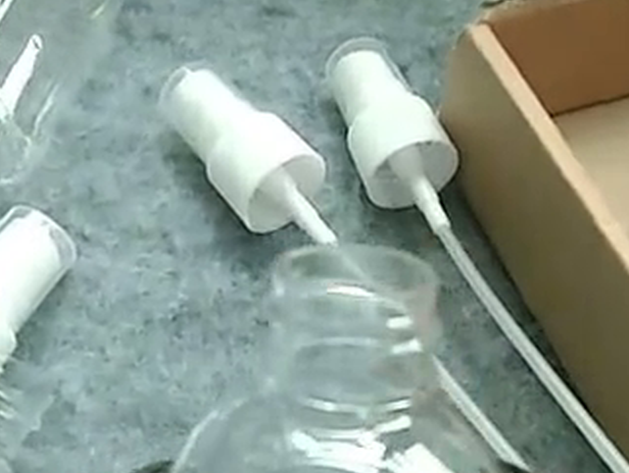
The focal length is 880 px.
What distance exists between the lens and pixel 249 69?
0.239 metres

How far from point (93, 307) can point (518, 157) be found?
97 millimetres

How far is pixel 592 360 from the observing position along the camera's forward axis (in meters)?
0.180

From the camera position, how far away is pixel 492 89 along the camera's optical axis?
190 mm

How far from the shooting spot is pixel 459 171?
214 mm

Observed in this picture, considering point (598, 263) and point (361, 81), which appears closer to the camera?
point (598, 263)

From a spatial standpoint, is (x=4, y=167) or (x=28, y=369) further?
(x=4, y=167)

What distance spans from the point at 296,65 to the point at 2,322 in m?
0.108

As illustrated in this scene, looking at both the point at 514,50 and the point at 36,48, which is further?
the point at 36,48

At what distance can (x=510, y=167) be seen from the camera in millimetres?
192

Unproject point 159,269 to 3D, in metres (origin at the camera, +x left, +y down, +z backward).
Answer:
(0.035, 0.008, -0.201)

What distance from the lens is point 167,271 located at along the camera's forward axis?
20.1 cm

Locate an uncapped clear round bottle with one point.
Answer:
(330, 432)

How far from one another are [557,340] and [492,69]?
0.195ft

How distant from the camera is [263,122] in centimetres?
20.2

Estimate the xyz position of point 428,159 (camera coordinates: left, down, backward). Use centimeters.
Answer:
(-2.6, -1.7, -20.6)

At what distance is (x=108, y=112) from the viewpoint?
22.6cm

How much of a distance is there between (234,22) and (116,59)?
0.034 meters
